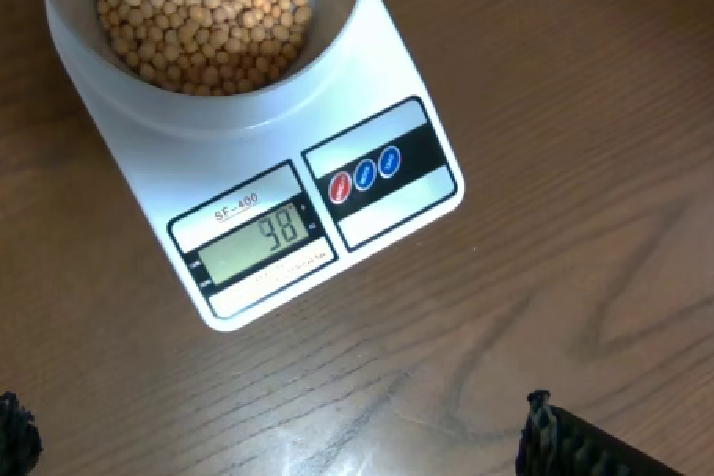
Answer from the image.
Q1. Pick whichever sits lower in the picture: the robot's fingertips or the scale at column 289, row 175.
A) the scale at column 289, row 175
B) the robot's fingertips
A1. B

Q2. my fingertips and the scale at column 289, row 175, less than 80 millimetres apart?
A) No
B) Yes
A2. A

